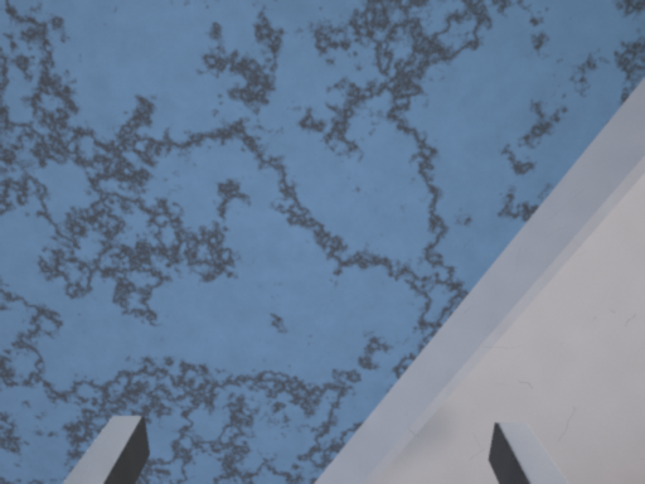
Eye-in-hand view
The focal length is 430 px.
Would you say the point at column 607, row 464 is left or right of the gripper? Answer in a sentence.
Relative to the gripper, the point at column 607, row 464 is on the right.

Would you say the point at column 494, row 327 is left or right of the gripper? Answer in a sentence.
Relative to the gripper, the point at column 494, row 327 is on the right.

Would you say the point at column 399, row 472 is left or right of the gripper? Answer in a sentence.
Relative to the gripper, the point at column 399, row 472 is on the right.

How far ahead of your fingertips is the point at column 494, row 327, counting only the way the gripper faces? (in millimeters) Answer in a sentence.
Only counting the approach direction, the point at column 494, row 327 is forward of the fingertip plane by 18 millimeters.

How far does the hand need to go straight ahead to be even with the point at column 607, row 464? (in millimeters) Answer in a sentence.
Only counting the approach direction, the point at column 607, row 464 is forward of the fingertip plane by 15 millimeters.

